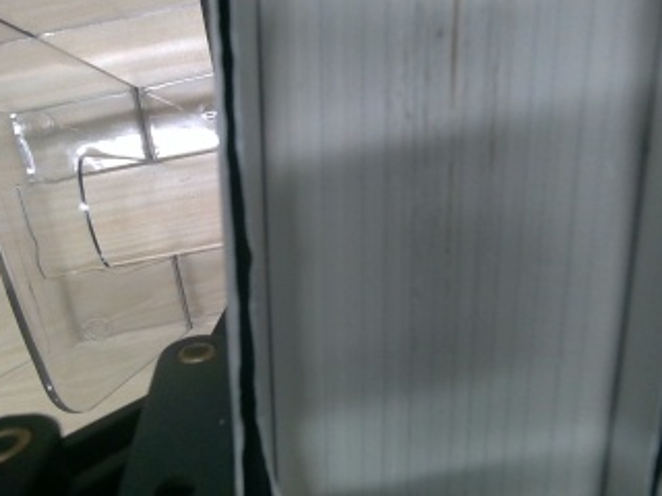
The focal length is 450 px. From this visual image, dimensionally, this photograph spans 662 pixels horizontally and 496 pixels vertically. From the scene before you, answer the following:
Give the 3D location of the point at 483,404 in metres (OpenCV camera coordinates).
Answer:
(0.020, 0.020, 0.057)

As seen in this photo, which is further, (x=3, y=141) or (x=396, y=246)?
(x=3, y=141)

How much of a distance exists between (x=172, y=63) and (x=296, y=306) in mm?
239

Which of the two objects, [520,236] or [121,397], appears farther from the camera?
[121,397]

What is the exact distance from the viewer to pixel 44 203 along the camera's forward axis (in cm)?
26.4

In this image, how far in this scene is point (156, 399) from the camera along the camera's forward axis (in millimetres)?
69

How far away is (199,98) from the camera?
0.830 ft

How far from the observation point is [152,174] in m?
0.26

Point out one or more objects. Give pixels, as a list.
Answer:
- clear rack [79,238]

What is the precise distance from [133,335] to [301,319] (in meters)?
0.25

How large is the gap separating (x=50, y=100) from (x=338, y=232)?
269 millimetres

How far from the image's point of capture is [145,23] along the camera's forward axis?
0.814 ft

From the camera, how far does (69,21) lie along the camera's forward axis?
0.818 ft

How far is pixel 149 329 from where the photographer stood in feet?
0.90

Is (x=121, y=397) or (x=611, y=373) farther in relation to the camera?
(x=121, y=397)

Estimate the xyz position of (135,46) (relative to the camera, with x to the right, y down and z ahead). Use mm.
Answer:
(-108, -112, 250)

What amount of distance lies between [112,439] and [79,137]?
0.24 meters

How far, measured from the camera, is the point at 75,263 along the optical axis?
268 millimetres
